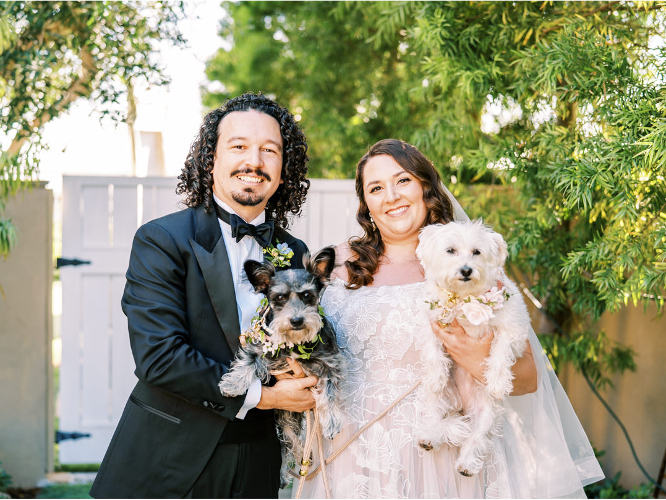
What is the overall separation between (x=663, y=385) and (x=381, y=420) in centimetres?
344

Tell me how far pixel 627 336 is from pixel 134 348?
4522mm

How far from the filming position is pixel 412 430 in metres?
2.67

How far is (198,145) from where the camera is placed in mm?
2873

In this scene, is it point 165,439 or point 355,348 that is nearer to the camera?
point 165,439

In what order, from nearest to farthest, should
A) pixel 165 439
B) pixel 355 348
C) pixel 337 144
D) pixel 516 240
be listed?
pixel 165 439 < pixel 355 348 < pixel 516 240 < pixel 337 144

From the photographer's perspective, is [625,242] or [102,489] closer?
[102,489]

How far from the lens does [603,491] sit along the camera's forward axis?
16.5 feet

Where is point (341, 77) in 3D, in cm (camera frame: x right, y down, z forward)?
(12, -253, 866)

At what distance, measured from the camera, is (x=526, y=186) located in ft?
14.7

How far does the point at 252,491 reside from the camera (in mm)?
2482

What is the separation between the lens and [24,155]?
4493mm

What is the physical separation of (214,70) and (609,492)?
10.3 metres

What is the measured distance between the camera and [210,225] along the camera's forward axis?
257 cm

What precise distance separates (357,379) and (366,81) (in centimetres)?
620

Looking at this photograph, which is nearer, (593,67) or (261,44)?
(593,67)

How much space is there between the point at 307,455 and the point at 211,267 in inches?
37.1

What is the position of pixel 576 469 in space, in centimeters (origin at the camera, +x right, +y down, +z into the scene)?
(118, 106, 286)

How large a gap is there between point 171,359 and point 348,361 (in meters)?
0.87

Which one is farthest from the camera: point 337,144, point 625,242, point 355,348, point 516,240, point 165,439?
point 337,144

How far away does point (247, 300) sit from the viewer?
8.63 feet

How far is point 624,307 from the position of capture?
17.3 feet

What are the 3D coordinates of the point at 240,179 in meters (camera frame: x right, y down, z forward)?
(-0.41, -0.31, 2.63)
